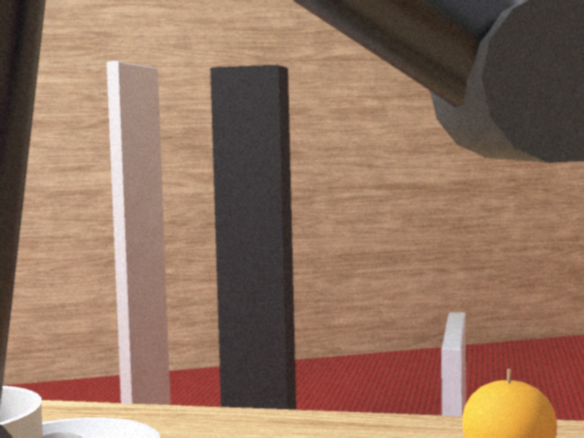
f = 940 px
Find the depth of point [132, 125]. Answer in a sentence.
In camera coordinates, point [132, 125] has a depth of 261.3 centimetres.
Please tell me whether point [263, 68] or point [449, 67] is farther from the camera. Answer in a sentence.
Given point [263, 68] and point [449, 67], the farther one from the lens is point [263, 68].
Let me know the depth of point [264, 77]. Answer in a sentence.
The z-distance from the camera to point [264, 77] is 229.5 centimetres.
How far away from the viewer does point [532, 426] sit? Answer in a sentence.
The photo places point [532, 426] at a depth of 66.5 centimetres.
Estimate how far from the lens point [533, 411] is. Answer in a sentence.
The camera is separated from point [533, 411] by 66.9 centimetres.
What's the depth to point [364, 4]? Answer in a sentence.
Point [364, 4] has a depth from the camera of 34.1 centimetres.
